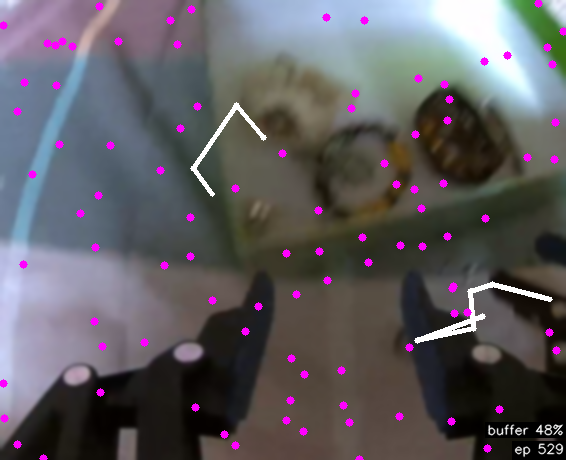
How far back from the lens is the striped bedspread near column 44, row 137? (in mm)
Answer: I'd estimate 233 mm.
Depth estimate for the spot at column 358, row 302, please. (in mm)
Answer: It's roughly 206 mm from the lens.
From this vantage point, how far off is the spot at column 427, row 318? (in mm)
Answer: I'd say 92 mm.
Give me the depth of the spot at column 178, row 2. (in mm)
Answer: About 283 mm from the camera.
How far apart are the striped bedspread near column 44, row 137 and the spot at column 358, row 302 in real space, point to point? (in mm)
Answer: They're about 241 mm apart.
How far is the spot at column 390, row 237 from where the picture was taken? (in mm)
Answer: The spot at column 390, row 237 sits about 183 mm away.
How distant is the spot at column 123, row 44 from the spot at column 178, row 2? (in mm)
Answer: Just about 65 mm.
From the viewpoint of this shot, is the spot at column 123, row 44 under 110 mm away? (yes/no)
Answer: No
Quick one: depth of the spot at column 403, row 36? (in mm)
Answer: It's about 279 mm away.
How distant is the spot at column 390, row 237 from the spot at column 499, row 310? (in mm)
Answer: Roughly 95 mm.
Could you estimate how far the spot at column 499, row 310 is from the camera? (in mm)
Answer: Depth: 206 mm.
